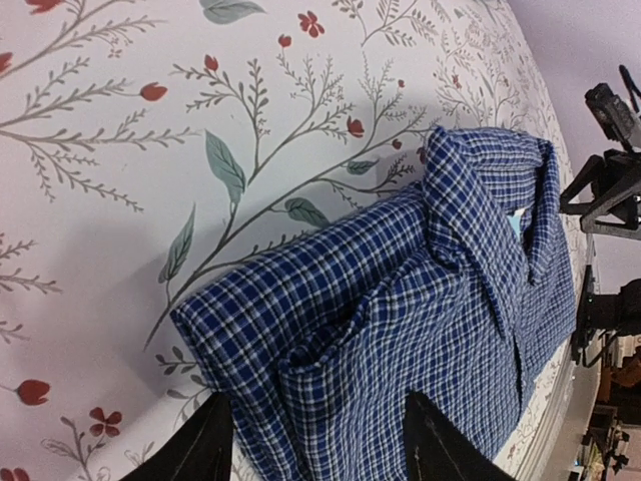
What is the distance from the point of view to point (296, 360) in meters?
0.099

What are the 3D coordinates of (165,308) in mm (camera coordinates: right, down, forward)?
(-51, 24, 105)

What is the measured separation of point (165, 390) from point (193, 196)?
6.9 centimetres

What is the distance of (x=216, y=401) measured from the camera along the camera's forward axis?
0.277 feet

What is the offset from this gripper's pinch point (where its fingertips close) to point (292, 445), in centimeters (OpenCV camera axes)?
(-0.9, 2.3, 1.3)

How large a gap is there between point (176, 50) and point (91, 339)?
109 millimetres

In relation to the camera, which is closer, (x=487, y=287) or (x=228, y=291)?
(x=228, y=291)

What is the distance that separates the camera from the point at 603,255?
0.599 meters

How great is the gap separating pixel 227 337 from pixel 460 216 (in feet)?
0.338

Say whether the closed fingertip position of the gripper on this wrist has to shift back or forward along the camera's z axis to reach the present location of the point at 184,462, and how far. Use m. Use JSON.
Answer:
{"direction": "back", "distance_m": 0.036}

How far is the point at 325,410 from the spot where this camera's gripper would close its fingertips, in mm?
2

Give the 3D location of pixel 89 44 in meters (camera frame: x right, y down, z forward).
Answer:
(-0.083, -0.069, 0.092)

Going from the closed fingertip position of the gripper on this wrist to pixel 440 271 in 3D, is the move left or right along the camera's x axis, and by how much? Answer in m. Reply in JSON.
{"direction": "right", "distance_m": 0.046}

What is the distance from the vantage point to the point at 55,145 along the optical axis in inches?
3.38

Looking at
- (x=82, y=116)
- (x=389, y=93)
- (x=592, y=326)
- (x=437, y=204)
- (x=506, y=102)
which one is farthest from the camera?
(x=592, y=326)

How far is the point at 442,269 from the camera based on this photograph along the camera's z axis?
12.4cm

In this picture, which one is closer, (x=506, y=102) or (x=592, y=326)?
(x=506, y=102)

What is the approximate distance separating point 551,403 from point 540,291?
0.248 metres

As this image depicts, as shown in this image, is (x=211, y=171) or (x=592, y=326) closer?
(x=211, y=171)

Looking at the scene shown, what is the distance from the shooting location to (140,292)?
0.101 metres

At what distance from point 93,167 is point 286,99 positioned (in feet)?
0.278

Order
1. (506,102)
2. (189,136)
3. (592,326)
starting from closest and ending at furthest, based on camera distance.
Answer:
(189,136) → (506,102) → (592,326)

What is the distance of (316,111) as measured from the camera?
0.150m

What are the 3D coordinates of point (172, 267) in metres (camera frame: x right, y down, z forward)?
(-0.049, 0.011, 0.108)

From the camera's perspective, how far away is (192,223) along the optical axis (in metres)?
0.114

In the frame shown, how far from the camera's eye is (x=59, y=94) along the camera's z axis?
0.086 m

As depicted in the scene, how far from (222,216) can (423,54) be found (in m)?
0.189
